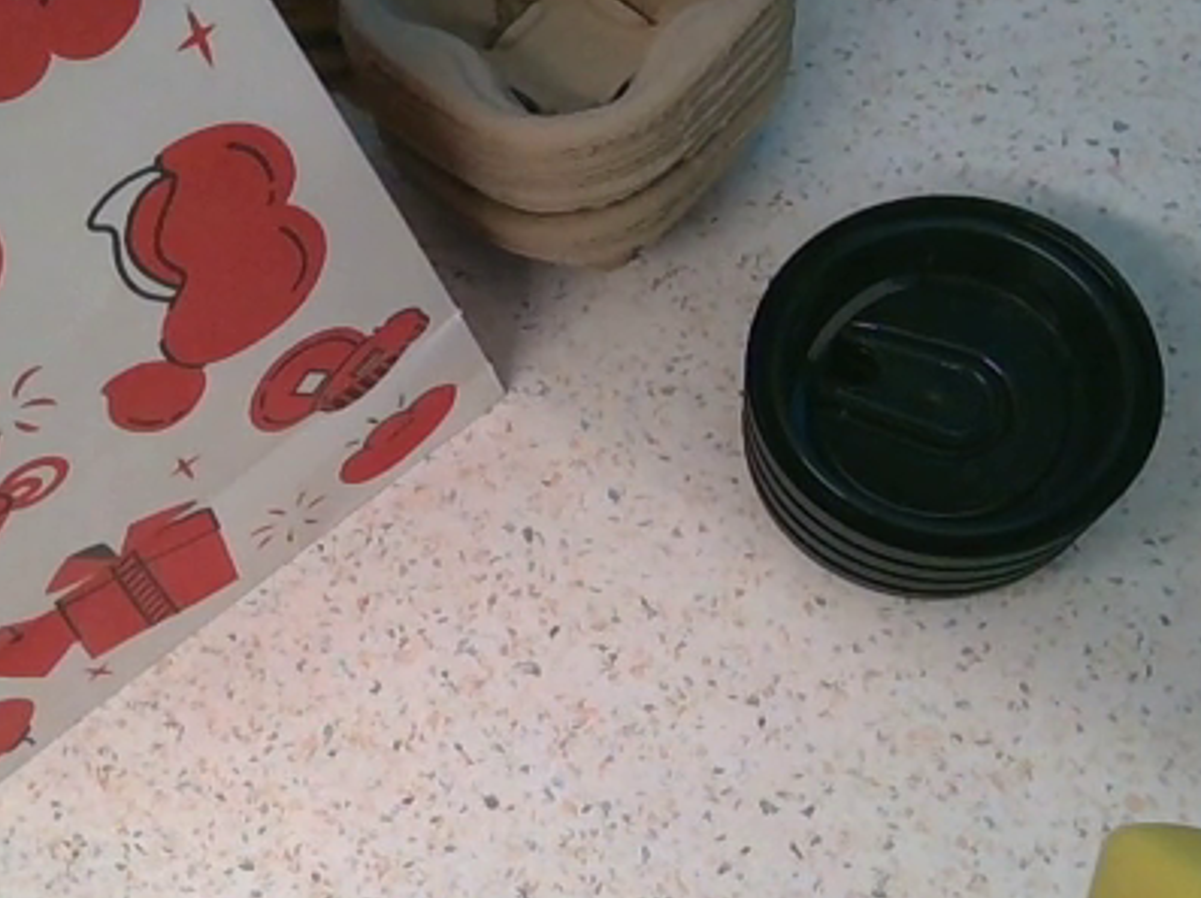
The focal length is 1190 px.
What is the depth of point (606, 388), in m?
0.349
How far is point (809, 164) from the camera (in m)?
0.361
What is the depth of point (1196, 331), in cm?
31.1
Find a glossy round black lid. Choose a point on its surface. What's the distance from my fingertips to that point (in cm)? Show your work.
Where the fingertips would meet: pixel (500, 887), depth: about 9.3 cm
Glossy round black lid: pixel (951, 358), depth: about 28.4 cm
Forward = object depth - fingertip depth = 28.4 - 9.3 = 19.1 cm
Right of the fingertips: about 11.1 cm
Down from the fingertips: about -5.6 cm
Total distance = sqrt(forward^2 + right^2 + down^2) = sqrt(19.1^2 + 11.1^2 + (-5.6)^2) = 22.8 cm
